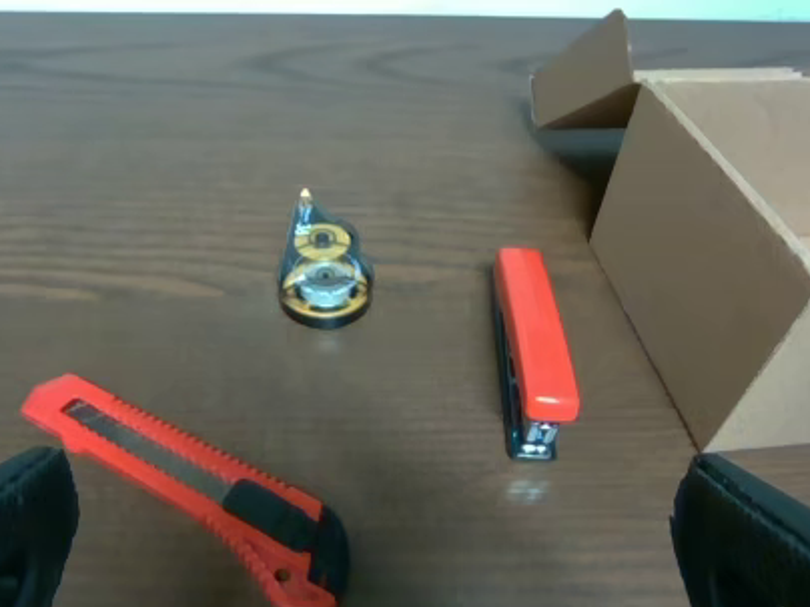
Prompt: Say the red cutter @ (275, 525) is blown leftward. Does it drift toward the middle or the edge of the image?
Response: the edge

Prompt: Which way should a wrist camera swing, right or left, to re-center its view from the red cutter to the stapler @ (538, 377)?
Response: right

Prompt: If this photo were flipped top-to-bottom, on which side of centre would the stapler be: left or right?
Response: right

